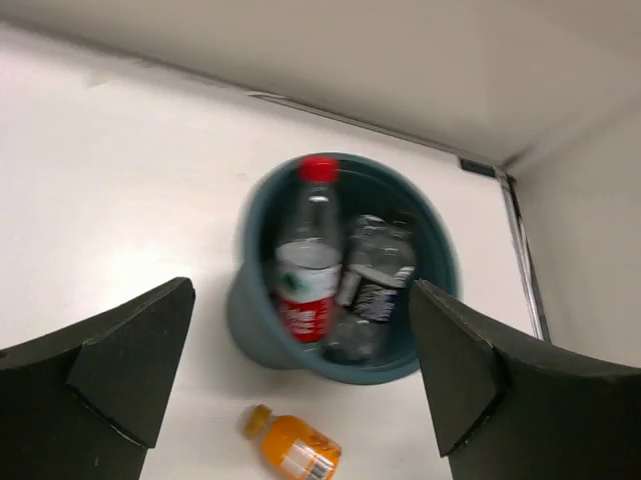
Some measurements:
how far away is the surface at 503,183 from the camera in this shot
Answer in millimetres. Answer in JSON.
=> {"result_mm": 897}
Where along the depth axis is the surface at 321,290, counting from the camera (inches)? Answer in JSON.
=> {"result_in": 15.5}
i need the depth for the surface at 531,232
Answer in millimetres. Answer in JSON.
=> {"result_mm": 911}
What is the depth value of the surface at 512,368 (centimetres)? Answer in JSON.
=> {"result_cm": 7.3}
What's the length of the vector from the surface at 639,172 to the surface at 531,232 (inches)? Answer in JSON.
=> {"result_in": 9.5}
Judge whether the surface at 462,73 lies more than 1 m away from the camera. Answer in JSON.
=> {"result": false}
